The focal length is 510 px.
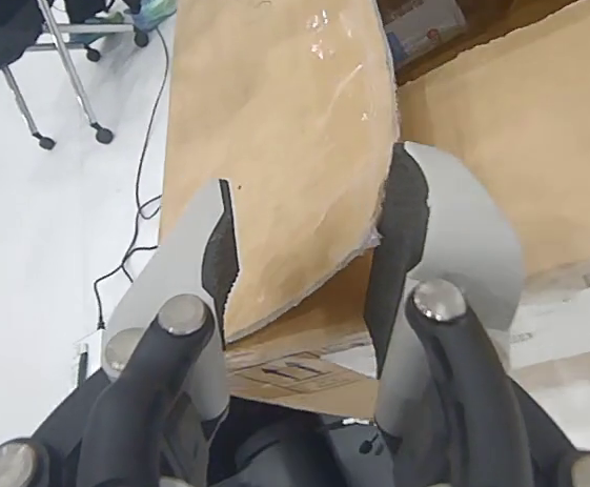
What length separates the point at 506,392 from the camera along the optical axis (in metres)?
0.07

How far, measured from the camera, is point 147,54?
2.03 meters

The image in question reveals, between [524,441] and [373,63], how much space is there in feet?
0.38

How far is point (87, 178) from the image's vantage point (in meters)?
1.89

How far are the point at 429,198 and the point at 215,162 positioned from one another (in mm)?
121

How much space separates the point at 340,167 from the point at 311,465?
66.8 cm

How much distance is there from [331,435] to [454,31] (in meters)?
0.58

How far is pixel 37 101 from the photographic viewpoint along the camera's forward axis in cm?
241.3

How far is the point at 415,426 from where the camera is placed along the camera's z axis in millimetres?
84

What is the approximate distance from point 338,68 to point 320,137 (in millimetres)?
25

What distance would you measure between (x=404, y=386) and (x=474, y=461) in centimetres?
2.0

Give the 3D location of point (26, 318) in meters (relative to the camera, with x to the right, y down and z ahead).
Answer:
(-0.950, 0.267, 1.788)

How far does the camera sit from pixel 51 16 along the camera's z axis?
5.442 feet

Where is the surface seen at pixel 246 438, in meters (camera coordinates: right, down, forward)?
(-0.082, 0.294, 0.779)

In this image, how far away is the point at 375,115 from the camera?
144 mm

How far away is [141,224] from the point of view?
1598 millimetres

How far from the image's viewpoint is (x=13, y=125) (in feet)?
8.09

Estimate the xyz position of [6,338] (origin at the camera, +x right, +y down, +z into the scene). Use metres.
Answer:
(-1.030, 0.339, 1.812)
